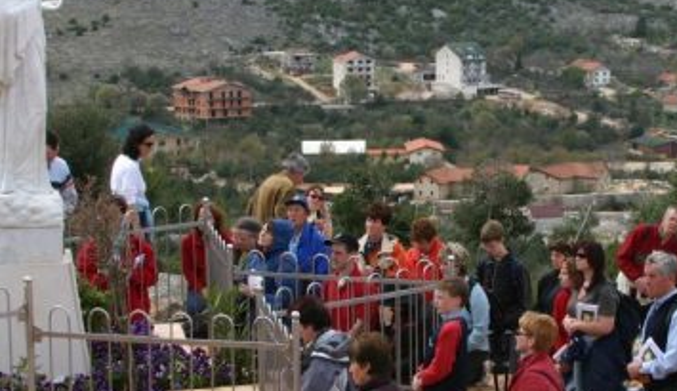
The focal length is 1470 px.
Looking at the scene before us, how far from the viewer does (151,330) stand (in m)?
8.25

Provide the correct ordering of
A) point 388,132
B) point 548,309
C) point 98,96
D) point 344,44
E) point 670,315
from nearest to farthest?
point 670,315 < point 548,309 < point 98,96 < point 388,132 < point 344,44

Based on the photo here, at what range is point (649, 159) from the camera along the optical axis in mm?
55693

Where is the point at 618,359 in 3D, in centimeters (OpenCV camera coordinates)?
(171, 101, 889)

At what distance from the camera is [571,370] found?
30.0ft

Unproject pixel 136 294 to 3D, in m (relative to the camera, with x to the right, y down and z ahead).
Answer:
(-1.29, 0.64, 9.67)

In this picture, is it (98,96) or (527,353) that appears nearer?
(527,353)

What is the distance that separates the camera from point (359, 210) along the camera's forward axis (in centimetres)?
2712

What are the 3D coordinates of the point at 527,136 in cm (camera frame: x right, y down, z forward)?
(765, -240, 5942)

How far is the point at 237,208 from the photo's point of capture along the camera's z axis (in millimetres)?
35116

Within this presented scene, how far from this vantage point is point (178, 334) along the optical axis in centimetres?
916

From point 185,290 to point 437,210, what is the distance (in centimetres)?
2918

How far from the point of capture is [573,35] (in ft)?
256

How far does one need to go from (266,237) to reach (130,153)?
1.04 m

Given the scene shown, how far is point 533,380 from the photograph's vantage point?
22.0 feet

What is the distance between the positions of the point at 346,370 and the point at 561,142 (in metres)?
51.6

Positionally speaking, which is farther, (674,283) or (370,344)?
(674,283)

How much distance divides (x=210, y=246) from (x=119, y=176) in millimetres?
787

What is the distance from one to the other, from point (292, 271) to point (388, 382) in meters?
3.56

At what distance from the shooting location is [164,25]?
65.2 m

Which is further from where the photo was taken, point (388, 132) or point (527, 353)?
point (388, 132)

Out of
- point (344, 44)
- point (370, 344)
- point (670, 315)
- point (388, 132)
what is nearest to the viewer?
point (370, 344)

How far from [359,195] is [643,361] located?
804 inches
